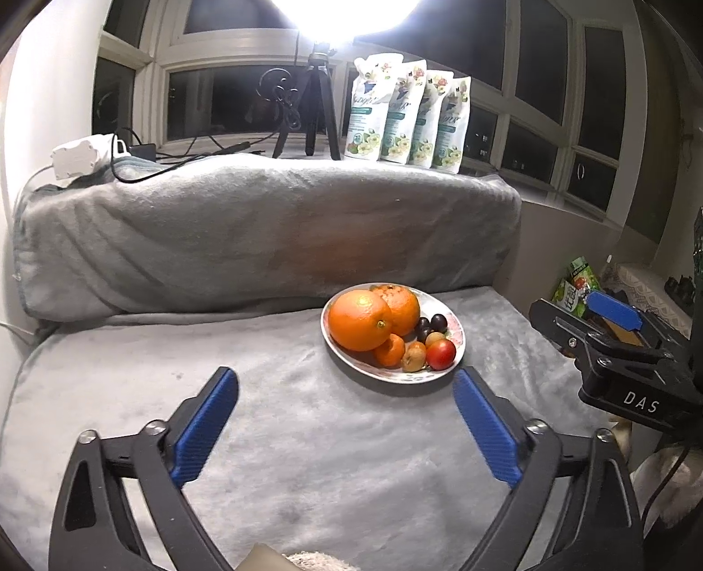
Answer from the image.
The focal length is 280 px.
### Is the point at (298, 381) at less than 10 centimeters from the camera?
Nope.

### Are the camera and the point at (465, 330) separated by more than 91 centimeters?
Nope.

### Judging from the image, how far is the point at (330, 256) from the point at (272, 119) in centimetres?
They're about 86.6 centimeters apart.

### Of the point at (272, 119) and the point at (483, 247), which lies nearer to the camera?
The point at (483, 247), by the look of it.

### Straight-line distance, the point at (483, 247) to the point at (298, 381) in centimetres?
roughly 37.0 centimeters

